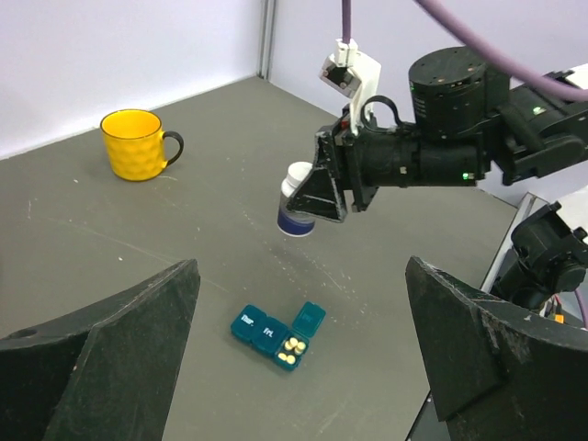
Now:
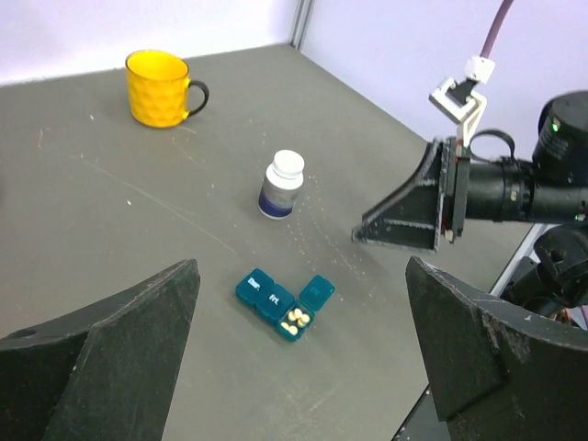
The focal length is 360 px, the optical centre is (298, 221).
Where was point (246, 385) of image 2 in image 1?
[252, 420]
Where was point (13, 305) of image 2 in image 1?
hidden
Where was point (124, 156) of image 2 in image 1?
[111, 214]
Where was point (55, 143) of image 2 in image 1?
[44, 212]
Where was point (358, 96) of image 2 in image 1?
[330, 116]
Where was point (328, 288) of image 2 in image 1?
[319, 313]
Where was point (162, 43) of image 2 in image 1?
[134, 97]
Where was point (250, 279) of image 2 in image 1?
[243, 316]
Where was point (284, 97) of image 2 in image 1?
[258, 130]
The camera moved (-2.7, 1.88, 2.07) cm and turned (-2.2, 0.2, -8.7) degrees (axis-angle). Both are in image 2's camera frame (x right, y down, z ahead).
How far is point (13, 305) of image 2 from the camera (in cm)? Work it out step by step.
Same point in image 1: hidden, so can't triangulate
Depth by eye ~ 34.0 cm
